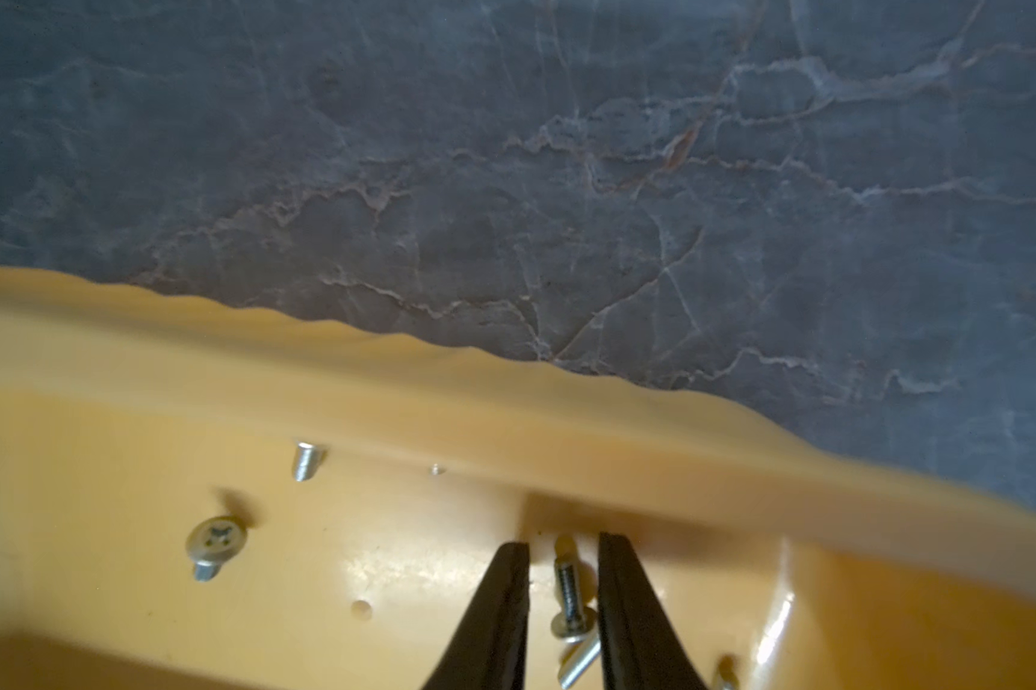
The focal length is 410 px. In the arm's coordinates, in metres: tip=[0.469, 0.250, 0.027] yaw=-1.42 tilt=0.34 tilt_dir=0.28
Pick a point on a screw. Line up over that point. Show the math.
Screw: at (574, 621)
Spot straight below the gripper: (567, 561)
Gap right in the image ≈ 0.002 m
Gap up in the image ≈ -0.013 m
Image right, in the arm's axes = (cos(yaw), sin(yaw)) = (cos(-1.42), sin(-1.42)) = (0.150, -0.989)
Image up, in the arm's axes = (-sin(yaw), cos(yaw)) = (0.989, 0.150)
Move = gap right × image right + gap up × image up = 0.002 × (0.150, -0.989) + (-0.013) × (0.989, 0.150) = (-0.013, -0.004) m
Goal = tip + move = (0.469, 0.250) + (-0.013, -0.004) = (0.456, 0.246) m
Length of the move = √((-0.013)² + (-0.004)²) = 0.014 m
Lined up to begin with (within 0.02 m)? 0.014 < 0.02, so yes
